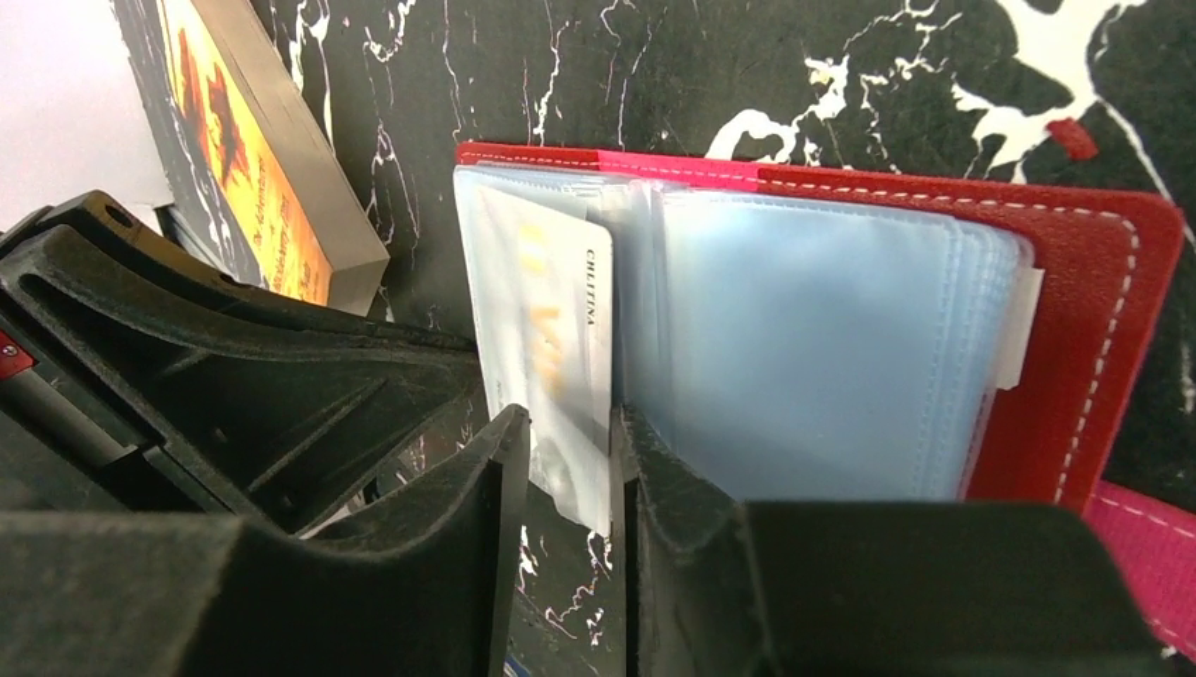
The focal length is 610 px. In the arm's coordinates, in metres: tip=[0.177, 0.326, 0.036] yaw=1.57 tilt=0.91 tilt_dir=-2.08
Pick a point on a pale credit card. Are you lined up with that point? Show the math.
Pale credit card: pixel (538, 250)
Going straight down, the gripper lands at: (589, 405)
Error right in the image ~ -0.018 m
Error up in the image ~ 0.036 m
Image right, in the arm's axes = (cos(yaw), sin(yaw)) = (cos(1.57), sin(1.57)) = (0.001, 1.000)
Image up, in the arm's axes = (-sin(yaw), cos(yaw)) = (-1.000, 0.001)
Move = error right * image right + error up * image up = -0.018 * (0.001, 1.000) + 0.036 * (-1.000, 0.001) = (-0.036, -0.018) m
Target = tip + move = (0.177, 0.326) + (-0.036, -0.018) = (0.141, 0.308) m
Length of the move = sqrt((-0.036)**2 + (-0.018)**2) = 0.040 m
Lined up (within 0.02 m)? 0.040 >= 0.02, so no
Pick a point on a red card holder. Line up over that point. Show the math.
Red card holder: pixel (1106, 236)
Going straight down, the gripper lands at: (589, 405)
Error right in the image ~ 0.085 m
Error up in the image ~ 0.060 m
Image right, in the arm's axes = (cos(yaw), sin(yaw)) = (cos(1.57), sin(1.57)) = (0.001, 1.000)
Image up, in the arm's axes = (-sin(yaw), cos(yaw)) = (-1.000, 0.001)
Move = error right * image right + error up * image up = 0.085 * (0.001, 1.000) + 0.060 * (-1.000, 0.001) = (-0.060, 0.085) m
Target = tip + move = (0.177, 0.326) + (-0.060, 0.085) = (0.117, 0.411) m
Length of the move = sqrt((-0.060)**2 + 0.085**2) = 0.104 m
Lined up to begin with (within 0.02 m)? 0.104 >= 0.02, so no
